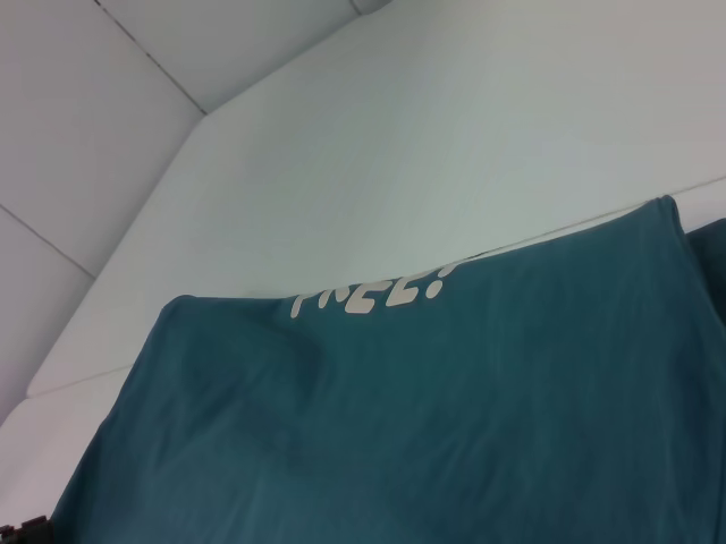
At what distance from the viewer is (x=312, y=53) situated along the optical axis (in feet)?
3.497

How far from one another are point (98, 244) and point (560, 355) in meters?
0.894

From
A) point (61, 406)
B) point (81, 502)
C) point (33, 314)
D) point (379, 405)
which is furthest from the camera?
point (33, 314)

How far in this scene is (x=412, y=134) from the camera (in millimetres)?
660

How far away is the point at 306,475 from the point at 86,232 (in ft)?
2.531

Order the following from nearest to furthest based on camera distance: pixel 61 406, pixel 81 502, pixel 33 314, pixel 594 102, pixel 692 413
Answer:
pixel 692 413 → pixel 594 102 → pixel 81 502 → pixel 61 406 → pixel 33 314

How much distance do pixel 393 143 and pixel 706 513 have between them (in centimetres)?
47.8

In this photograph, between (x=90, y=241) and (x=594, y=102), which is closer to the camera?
(x=594, y=102)

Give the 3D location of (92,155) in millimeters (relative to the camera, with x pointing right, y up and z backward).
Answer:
(-439, 189, -1098)

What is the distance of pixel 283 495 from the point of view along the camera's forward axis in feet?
1.438

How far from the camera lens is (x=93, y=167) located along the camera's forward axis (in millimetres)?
1095

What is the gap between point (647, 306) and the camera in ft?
1.148

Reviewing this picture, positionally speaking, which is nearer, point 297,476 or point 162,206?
point 297,476

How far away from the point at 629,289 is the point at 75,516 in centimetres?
47.9

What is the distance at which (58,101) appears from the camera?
1068mm

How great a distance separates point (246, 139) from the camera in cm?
100.5

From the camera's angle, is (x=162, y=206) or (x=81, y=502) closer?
(x=81, y=502)

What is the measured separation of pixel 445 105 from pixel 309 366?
29.4 cm

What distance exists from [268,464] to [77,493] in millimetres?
223

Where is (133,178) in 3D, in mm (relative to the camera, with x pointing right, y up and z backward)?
(-392, 160, -1147)

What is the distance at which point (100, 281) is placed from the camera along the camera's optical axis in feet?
3.354

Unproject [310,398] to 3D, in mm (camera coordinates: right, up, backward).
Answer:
(-42, -87, -485)

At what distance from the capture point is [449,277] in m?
0.471
